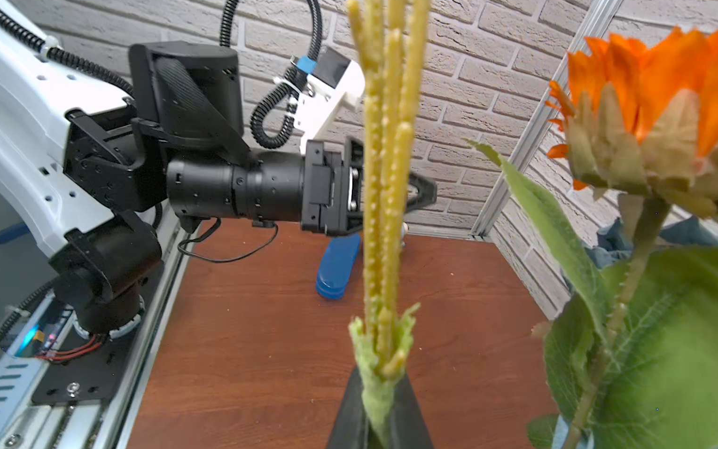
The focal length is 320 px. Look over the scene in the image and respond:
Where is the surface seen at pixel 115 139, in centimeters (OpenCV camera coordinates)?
(-18.8, -6.3, 25.4)

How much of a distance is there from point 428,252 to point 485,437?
1.169 ft

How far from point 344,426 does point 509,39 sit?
73.9 cm

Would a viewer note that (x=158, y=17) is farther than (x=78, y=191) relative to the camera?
Yes

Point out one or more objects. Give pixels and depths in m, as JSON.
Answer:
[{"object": "blue case", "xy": [338, 267], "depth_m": 0.574}]

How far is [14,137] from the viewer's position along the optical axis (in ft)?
1.00

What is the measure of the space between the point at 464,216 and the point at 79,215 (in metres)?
0.80

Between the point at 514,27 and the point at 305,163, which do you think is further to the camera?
the point at 514,27

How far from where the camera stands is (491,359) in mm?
554

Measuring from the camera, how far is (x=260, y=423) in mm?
400

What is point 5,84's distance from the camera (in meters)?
0.26

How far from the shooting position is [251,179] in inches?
9.85

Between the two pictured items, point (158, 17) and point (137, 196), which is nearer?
point (137, 196)

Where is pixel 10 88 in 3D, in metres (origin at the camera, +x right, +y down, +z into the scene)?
(-0.274, -0.101, 0.258)

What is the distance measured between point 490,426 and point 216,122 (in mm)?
507

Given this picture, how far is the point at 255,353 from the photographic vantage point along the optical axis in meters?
0.46

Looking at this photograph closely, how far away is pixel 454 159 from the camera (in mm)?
764

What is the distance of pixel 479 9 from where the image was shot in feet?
1.85
